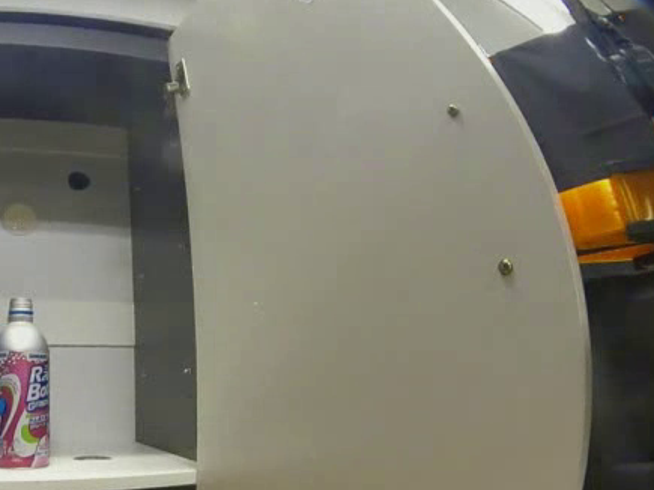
d(the point at x=190, y=35, the bottle seen at x=20, y=385) (cm): 52.1
the point at x=190, y=35 observed depth (cm): 56.0
the point at x=475, y=284 to the point at x=363, y=244 straight line (cm): 9.2
the point at x=323, y=260 distance from the point at x=454, y=295 (cm): 11.5
the point at x=454, y=295/the point at x=363, y=244 closer to camera: point at x=454, y=295
the point at x=323, y=260 compared to the point at x=475, y=284, nearer: point at x=475, y=284
the bottle seen at x=20, y=385 distance from viewpoint (cm): 36.9
the point at x=239, y=286 distance to camera (cm): 43.0
